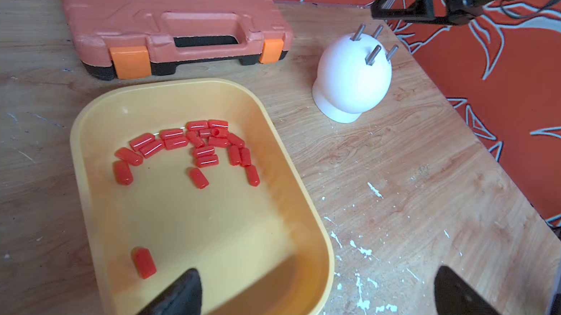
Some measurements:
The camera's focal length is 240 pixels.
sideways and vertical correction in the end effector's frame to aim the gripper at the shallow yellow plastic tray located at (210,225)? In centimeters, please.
11.3 cm left, 10.2 cm down
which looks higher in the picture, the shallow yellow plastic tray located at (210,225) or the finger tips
The shallow yellow plastic tray located at (210,225)
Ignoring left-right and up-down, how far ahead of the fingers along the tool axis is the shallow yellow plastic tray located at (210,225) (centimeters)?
Around 13.0 cm
